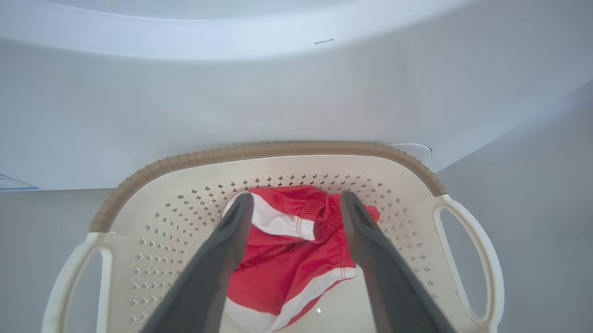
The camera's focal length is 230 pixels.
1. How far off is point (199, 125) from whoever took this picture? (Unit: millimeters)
I'd say 201 mm.
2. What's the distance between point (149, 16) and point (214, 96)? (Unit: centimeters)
Somewhere around 6.3 cm.
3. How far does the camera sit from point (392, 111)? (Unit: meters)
Roughly 0.218 m from the viewpoint.
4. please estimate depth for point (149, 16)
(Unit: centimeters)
I'd say 11.4 cm.
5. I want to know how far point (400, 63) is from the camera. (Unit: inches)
Estimated at 6.3 in.
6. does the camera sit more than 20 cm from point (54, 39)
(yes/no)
no
